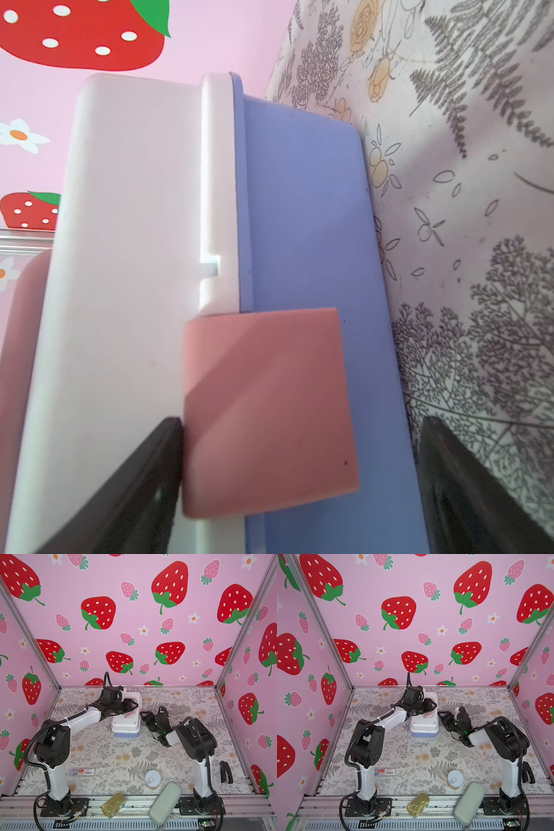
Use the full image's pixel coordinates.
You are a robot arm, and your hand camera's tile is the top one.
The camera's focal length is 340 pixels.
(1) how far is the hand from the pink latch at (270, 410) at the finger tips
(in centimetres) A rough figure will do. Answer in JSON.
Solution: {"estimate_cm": 1}
